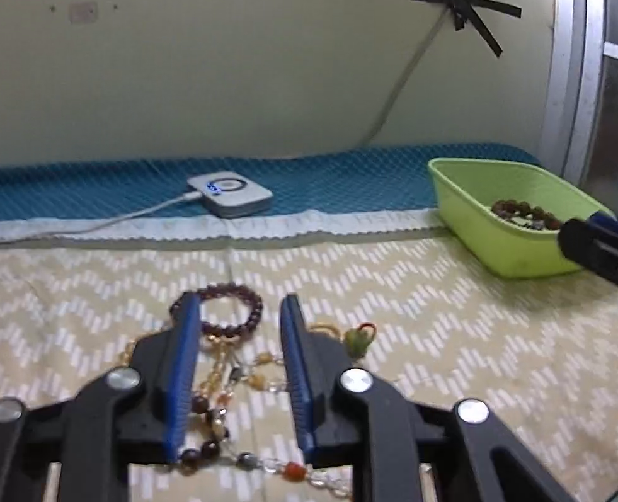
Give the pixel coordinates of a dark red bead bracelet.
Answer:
(240, 308)

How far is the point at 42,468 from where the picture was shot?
0.057 meters

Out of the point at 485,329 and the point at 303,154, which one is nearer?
the point at 485,329

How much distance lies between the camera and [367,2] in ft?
1.359

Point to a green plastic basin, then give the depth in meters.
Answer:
(491, 215), 0.269 meters

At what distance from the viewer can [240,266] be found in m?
0.286

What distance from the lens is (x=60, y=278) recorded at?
243 millimetres

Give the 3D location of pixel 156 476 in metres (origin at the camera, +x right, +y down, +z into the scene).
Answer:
(-0.061, 0.101, 0.140)

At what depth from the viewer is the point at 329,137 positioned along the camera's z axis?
0.495 m

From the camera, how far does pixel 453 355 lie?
0.221m

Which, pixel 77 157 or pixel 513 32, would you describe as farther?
pixel 513 32

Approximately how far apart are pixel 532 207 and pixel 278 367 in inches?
14.15

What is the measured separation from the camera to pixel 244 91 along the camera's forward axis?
1.410 ft

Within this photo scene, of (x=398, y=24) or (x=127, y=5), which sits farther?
(x=398, y=24)

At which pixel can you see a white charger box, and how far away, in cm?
(230, 194), 36.7 cm

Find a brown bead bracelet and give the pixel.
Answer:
(524,215)

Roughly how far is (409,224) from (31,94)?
0.446 m

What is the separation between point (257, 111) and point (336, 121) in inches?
4.19

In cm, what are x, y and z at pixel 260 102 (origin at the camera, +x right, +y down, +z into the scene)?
(-5.5, -17.8, 44.3)

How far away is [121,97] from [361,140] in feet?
1.033

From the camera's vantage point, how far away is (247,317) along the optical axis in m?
0.239
